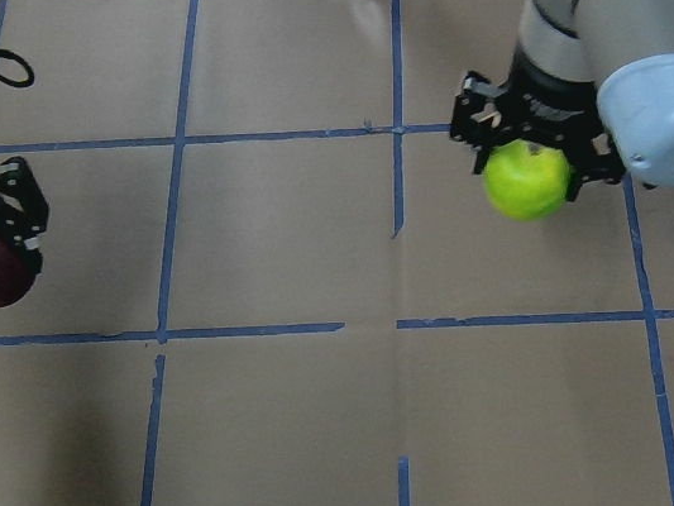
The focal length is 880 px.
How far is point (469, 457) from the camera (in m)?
0.83
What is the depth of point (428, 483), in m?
0.81
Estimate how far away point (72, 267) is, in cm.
94.3
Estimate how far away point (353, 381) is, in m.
0.86
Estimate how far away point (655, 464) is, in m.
0.81
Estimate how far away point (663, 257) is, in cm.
90.0
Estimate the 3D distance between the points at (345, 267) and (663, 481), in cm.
37.4
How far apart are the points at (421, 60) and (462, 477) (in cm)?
49.7
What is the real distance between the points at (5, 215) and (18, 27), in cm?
48.9
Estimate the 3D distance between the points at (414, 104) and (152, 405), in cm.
43.9
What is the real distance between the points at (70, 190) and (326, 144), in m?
0.29
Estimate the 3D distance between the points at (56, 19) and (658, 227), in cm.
75.9
